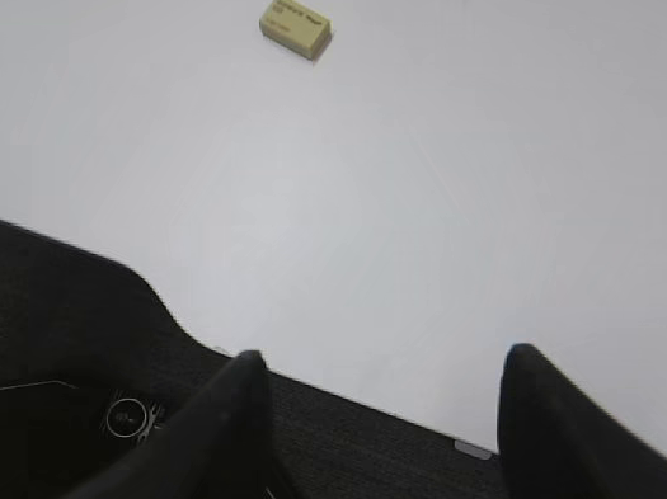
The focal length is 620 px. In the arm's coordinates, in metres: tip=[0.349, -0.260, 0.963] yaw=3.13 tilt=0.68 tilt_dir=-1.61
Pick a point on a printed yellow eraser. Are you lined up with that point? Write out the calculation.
Printed yellow eraser: at (287, 20)
Spot straight below the gripper: (377, 412)
Offset right in the image ≈ -0.045 m
Offset up in the image ≈ 0.200 m
Image right, in the arm's axes = (cos(yaw), sin(yaw)) = (cos(3.13), sin(3.13)) = (-1.000, 0.012)
Image up, in the arm's axes = (-sin(yaw), cos(yaw)) = (-0.012, -1.000)
Move = offset right × image right + offset up × image up = -0.045 × (-1.000, 0.012) + 0.200 × (-0.012, -1.000) = (0.043, -0.201) m
Target = tip + move = (0.349, -0.260) + (0.043, -0.201) = (0.392, -0.461) m
Distance to move = √(0.043² + (-0.201)²) = 0.206 m
Lined up (within 0.02 m)? 0.206 ≥ 0.02, so no
